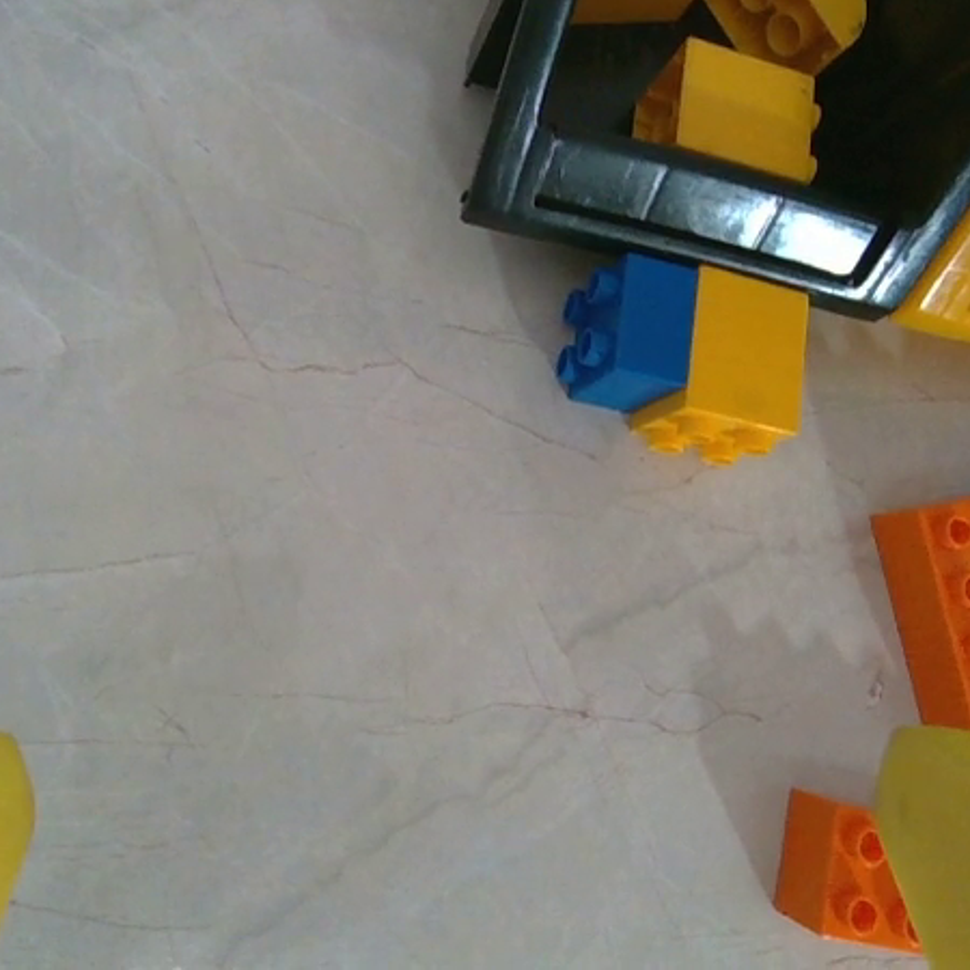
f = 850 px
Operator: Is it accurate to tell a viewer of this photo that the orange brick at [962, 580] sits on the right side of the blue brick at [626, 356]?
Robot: yes
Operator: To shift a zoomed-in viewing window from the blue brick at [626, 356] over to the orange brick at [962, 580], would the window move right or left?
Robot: right
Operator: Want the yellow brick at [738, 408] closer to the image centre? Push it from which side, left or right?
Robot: right
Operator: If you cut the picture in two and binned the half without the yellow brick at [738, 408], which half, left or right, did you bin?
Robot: left
